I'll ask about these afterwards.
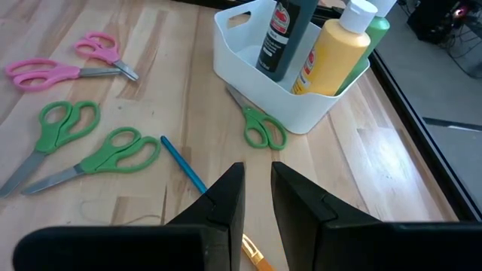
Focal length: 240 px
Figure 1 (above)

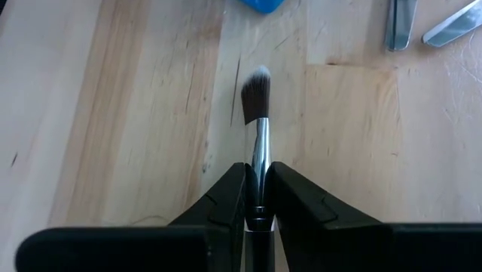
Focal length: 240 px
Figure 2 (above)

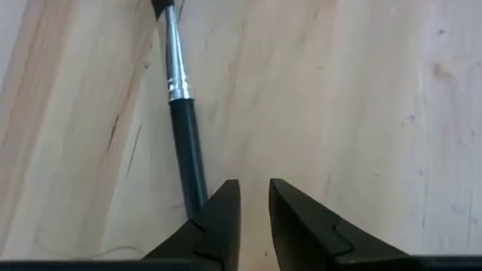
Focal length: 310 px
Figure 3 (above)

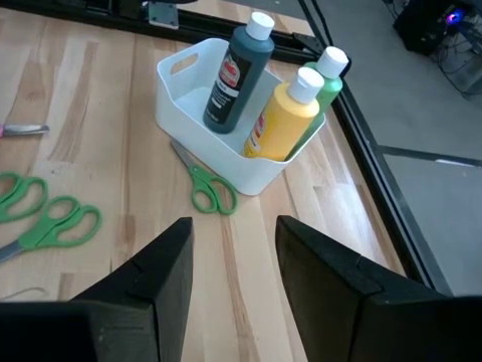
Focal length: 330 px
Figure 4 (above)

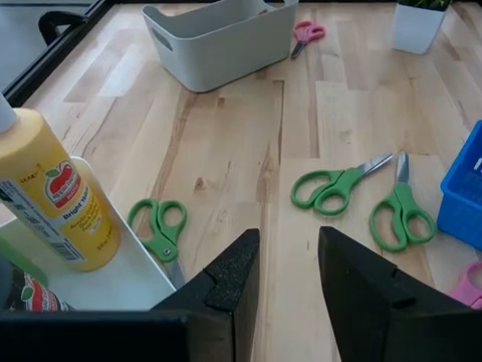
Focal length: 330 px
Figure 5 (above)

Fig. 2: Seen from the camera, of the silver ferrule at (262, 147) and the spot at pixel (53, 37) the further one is the spot at pixel (53, 37).
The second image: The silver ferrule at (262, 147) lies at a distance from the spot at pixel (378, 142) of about 4.8 centimetres.
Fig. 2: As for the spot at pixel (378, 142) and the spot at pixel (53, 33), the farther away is the spot at pixel (53, 33).
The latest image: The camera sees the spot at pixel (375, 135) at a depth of 37.4 centimetres.
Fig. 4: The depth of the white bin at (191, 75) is 46.0 centimetres.
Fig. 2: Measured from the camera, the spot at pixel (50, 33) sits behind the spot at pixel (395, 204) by 3.6 centimetres.
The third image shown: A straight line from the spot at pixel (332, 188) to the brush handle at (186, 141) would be 6.9 centimetres long.
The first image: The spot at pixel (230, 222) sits 6.0 centimetres from the camera.
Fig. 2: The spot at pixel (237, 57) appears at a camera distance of 11.6 centimetres.
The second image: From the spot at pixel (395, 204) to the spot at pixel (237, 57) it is 9.0 centimetres.
